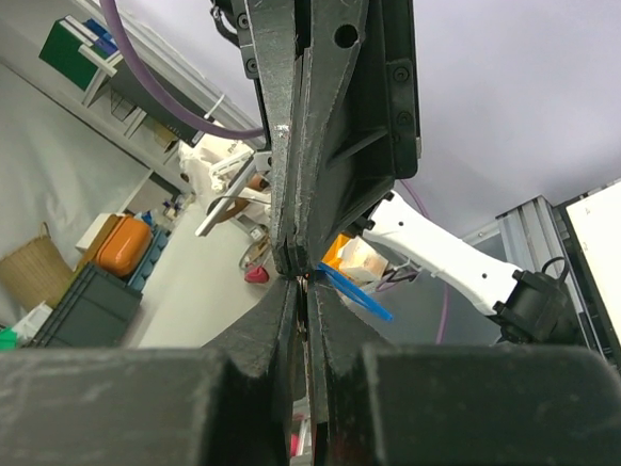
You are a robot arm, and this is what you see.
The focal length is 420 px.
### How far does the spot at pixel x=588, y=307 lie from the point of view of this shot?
The spot at pixel x=588, y=307 sits about 592 mm away.

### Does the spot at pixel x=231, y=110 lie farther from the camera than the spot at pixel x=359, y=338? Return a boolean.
true

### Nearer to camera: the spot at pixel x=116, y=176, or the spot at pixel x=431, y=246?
The spot at pixel x=431, y=246 is nearer.

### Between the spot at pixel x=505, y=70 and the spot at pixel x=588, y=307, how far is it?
That's roughly 363 mm.

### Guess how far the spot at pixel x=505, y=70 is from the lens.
Depth: 613 mm.

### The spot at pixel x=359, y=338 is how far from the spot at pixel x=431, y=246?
It's about 479 mm.

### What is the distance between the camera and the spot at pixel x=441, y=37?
596 mm from the camera.

